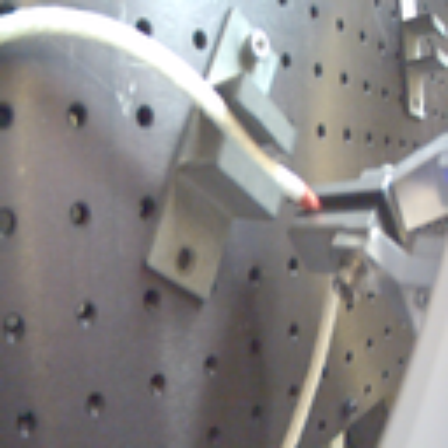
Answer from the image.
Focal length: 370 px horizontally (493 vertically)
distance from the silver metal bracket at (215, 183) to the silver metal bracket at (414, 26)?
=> About 8.6 inches
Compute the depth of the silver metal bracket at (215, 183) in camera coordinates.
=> About 5.0 inches
